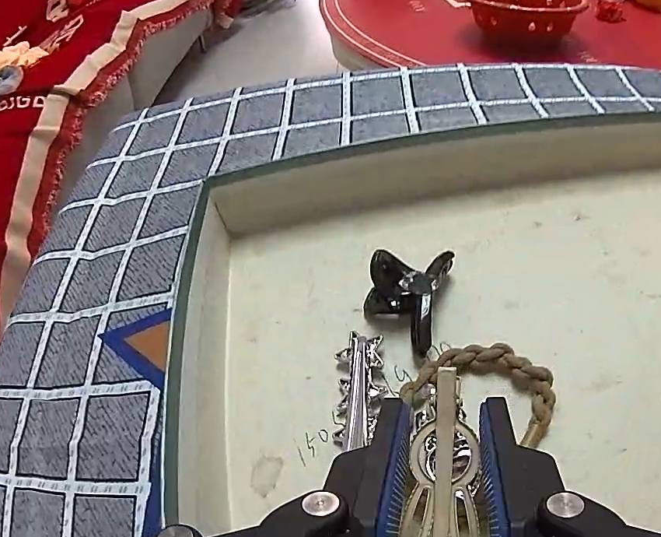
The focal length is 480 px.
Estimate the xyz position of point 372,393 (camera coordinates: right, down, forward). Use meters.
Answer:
(0.013, 0.040, 0.151)

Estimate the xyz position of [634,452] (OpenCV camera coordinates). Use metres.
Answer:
(0.092, 0.058, 0.119)

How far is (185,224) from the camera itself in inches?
9.43

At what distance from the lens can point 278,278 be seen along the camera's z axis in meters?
0.199

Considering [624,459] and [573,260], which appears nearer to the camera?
[624,459]

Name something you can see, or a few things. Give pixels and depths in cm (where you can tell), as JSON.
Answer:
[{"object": "braided cord ring", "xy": [503, 380]}, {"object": "silver clip", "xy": [359, 388], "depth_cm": 15.1}]

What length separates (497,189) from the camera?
0.680 ft

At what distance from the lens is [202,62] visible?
185.8 cm

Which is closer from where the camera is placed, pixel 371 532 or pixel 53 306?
pixel 371 532

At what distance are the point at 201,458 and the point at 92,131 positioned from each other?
1017 mm

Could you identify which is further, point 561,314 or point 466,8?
point 466,8

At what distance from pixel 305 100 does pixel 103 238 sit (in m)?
0.154

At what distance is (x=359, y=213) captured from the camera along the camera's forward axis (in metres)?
0.213

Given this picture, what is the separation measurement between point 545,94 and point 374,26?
50.7cm

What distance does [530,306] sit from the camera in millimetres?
163

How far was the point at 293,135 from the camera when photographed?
281 mm

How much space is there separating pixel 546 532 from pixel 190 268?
0.478ft

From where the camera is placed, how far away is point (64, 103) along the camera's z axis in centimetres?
85.6
